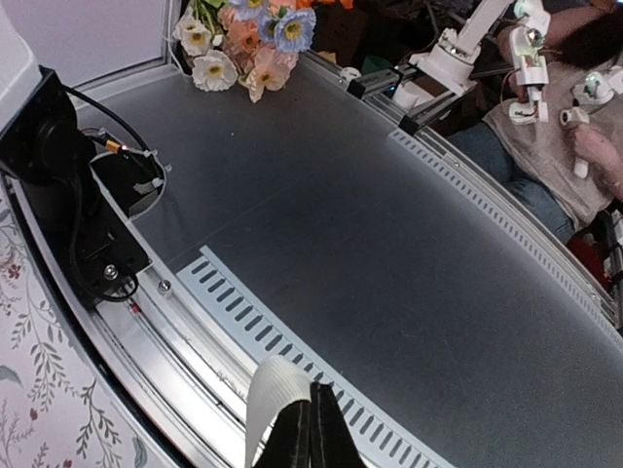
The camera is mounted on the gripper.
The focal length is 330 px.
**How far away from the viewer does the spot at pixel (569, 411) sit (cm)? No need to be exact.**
27 cm.

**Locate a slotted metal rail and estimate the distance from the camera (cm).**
(243, 313), 26 cm

